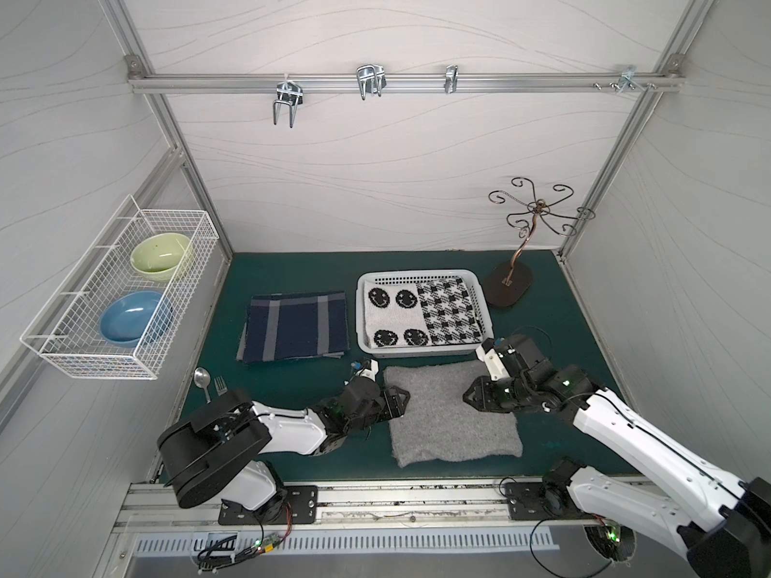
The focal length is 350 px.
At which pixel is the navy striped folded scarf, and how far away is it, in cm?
(277, 326), 101.3 cm
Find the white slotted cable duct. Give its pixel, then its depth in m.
(480, 537), 0.716 m
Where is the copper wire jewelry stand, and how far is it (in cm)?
(507, 284), 112.4 cm
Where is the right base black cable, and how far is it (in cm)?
(531, 541), 66.1 cm
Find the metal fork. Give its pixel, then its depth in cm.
(220, 386), 91.9 cm
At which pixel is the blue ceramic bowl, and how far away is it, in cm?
(131, 319), 66.9 cm
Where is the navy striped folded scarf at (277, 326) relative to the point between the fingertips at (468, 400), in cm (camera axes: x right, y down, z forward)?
-49.3, -13.5, 23.3
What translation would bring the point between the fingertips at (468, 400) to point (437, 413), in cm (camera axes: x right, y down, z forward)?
-5.9, 5.2, 6.0
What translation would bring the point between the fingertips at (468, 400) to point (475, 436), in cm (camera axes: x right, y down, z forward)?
2.3, 9.3, 3.0
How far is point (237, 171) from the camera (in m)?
1.008
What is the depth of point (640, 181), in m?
0.918
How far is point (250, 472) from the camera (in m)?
0.556
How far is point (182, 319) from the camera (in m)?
0.681
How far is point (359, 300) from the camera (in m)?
0.973
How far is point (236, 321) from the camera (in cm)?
104.3
